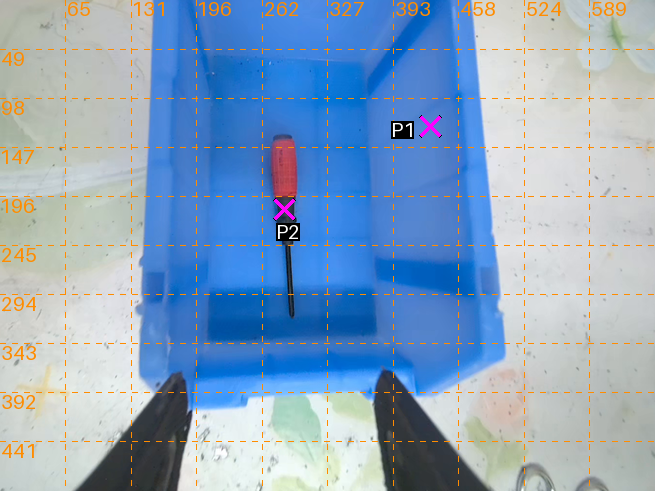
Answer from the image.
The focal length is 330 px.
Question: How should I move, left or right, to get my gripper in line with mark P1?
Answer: Right

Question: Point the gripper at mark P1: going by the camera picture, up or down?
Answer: Up

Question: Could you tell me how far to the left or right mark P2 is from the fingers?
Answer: Right 0.1 inches

